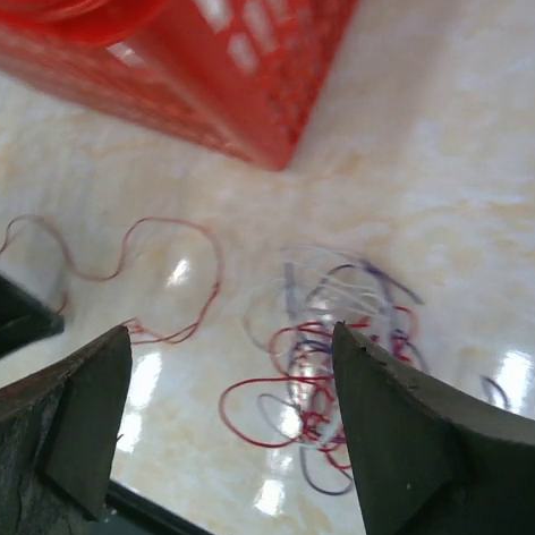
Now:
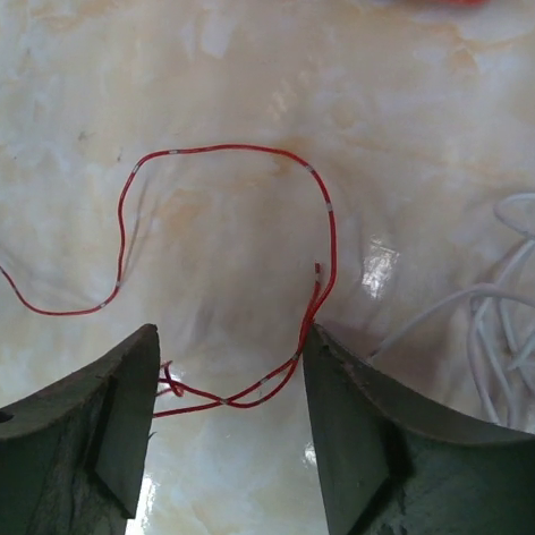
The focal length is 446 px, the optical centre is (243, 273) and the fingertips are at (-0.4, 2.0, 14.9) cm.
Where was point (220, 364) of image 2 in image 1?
[165, 321]
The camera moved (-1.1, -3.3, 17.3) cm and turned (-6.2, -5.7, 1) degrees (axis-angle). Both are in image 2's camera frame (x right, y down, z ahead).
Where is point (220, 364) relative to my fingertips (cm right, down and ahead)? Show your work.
Same point in image 1: (165, 321)
Lens distortion: small
With the camera's turn undone = (165, 321) rotated by (6.2, 5.7, -1) degrees = (211, 273)
Parallax in y = 273 - 364 = -91 px
Pixels from centre = 273 - 273 = 0 px
Depth = (focal length · move down - pixels from centre · move ahead) / parallax = (446 · (-3.3) - 0 · 17.3) / (-91) = (-1471.8 - 0) / (-91) = -1471.8 / (-91) = 16.2 cm
Right of the camera = (x - centre x) · depth / focal length = (220 - 243) · 16.2 / 446 = -0.8 cm
Down from the camera = (y - centre y) · depth / focal length = (364 - 273) · 16.2 / 446 = 3.3 cm
From the fingertips = (right, down, depth) - fingertips = (-0.8, 3.3, 16.2) - (-0.4, 2.0, 14.9) = (-0.4, 1.3, 1.3) cm
If I closed now, would that point be between the fingertips? no
